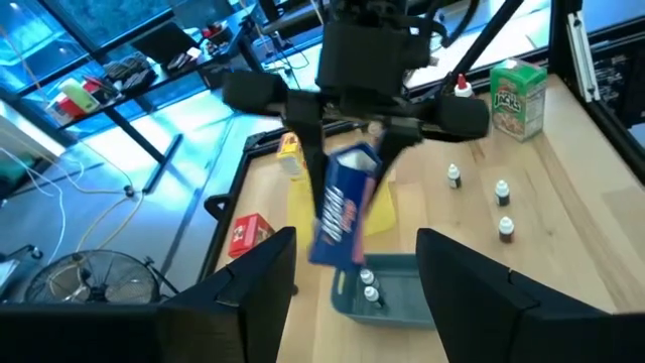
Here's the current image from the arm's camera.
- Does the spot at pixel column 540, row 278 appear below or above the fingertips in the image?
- In the image, the spot at pixel column 540, row 278 is below the fingertips.
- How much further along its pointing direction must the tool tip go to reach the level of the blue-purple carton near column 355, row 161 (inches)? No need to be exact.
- It's 4in.
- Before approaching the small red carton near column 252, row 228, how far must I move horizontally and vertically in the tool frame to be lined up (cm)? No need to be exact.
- Shift 13cm to the left and 19cm down.
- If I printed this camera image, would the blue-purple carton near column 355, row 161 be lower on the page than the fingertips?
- No.
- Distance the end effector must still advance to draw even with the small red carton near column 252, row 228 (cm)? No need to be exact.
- That'd be 36cm.
